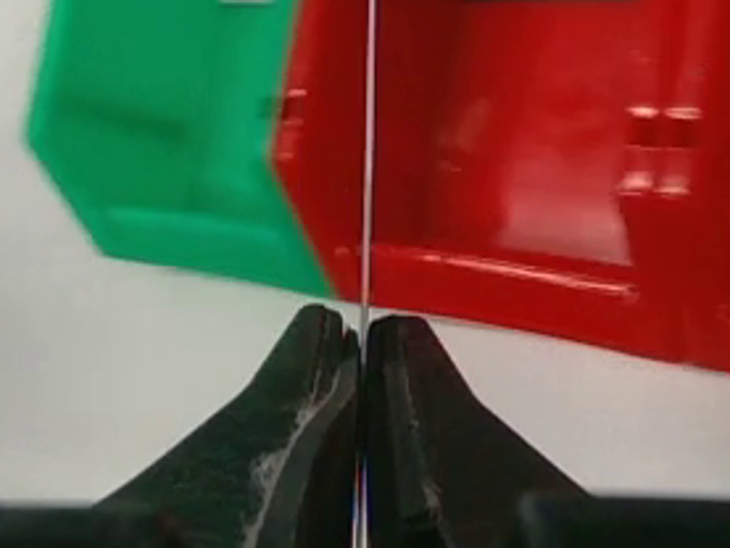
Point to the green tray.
(109,69)
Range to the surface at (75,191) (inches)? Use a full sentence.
The depth of the surface at (75,191) is 15.8 inches.
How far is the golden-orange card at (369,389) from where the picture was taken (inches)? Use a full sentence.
I don't see the golden-orange card anywhere in the frame.
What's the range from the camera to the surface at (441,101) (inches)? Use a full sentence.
The range from the camera to the surface at (441,101) is 14.7 inches.
